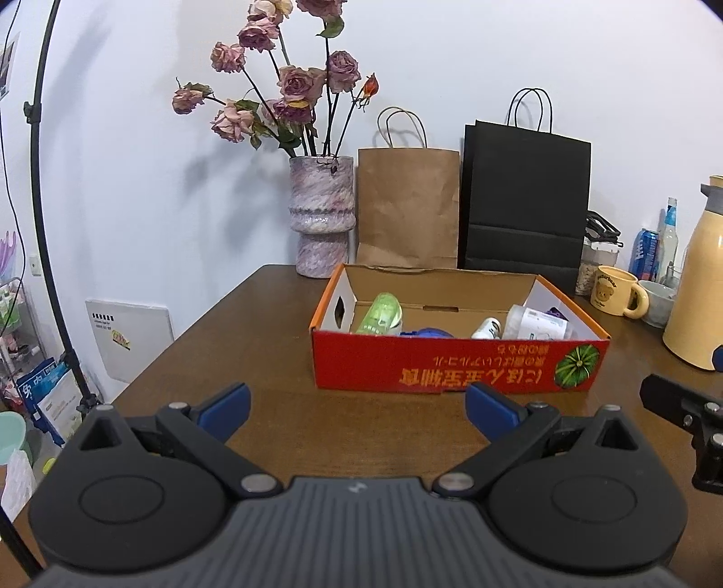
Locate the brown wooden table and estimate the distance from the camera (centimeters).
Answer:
[253, 326], 47.3 centimeters

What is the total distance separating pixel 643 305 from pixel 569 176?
286 millimetres

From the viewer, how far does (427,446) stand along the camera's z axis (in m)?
0.268

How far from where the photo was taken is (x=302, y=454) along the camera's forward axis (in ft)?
0.850

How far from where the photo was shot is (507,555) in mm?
38

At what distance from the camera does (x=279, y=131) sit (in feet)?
1.830

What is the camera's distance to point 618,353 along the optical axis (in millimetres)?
398

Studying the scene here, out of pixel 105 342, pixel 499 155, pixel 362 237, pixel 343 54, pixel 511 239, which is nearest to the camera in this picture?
pixel 343 54

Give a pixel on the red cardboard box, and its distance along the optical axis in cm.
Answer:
[457, 364], 31.5 cm

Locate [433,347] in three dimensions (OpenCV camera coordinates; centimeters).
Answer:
(6.9, 4.3, 30.8)

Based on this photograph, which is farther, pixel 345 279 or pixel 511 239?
pixel 511 239

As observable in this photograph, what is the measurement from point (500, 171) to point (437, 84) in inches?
9.42

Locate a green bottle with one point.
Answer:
[380, 315]

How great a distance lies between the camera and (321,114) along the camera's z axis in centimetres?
64.2

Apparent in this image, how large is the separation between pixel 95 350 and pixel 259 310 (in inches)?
39.77

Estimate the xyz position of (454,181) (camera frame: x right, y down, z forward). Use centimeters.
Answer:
(18.8, -23.7, 61.7)

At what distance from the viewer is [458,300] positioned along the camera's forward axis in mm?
529

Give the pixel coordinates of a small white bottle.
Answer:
(487, 328)

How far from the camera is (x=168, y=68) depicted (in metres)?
0.614

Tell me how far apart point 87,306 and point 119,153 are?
564 millimetres

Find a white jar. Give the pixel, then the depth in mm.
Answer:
(538, 324), 350 mm

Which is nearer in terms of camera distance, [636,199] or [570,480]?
[570,480]

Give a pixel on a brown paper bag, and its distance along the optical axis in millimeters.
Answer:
[408,208], 638 millimeters
